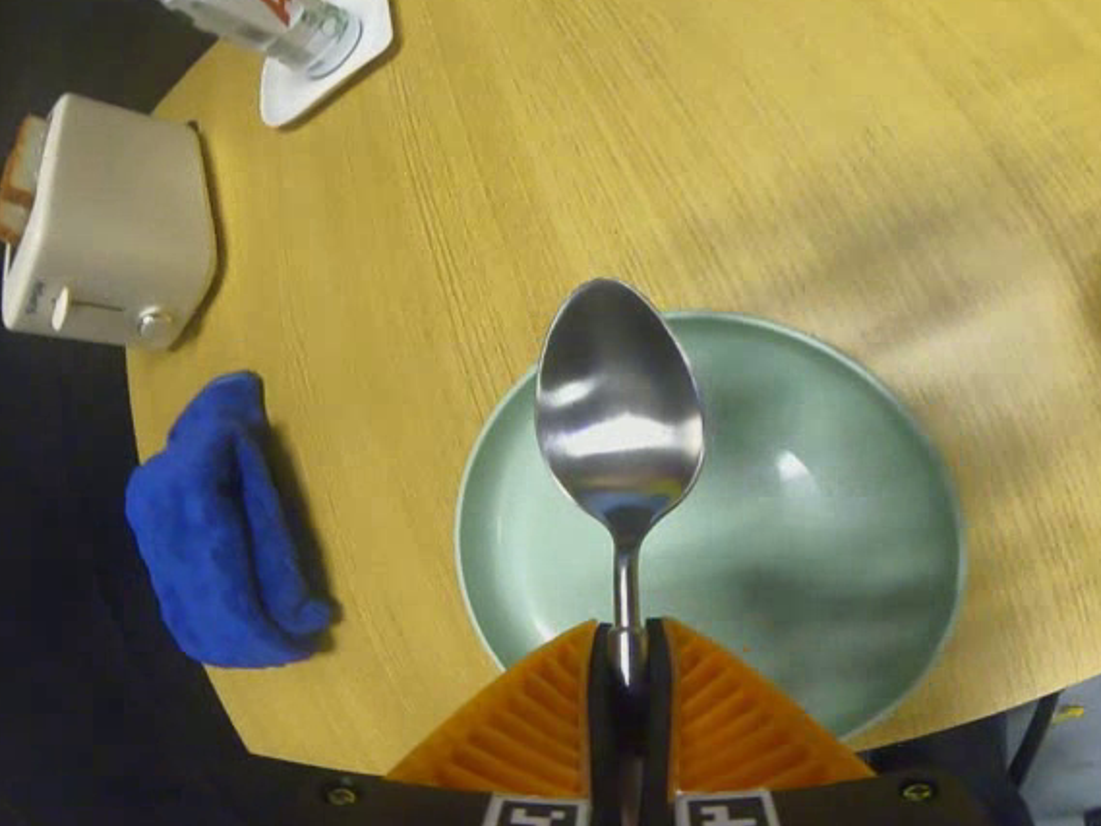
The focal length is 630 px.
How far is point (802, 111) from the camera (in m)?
0.245
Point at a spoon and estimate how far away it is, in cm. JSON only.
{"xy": [614, 389], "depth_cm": 14.6}
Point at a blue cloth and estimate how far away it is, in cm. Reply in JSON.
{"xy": [244, 616], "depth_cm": 26.9}
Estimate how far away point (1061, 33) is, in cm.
19.6
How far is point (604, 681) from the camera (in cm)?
11.2
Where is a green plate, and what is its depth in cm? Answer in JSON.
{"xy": [803, 558], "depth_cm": 22.9}
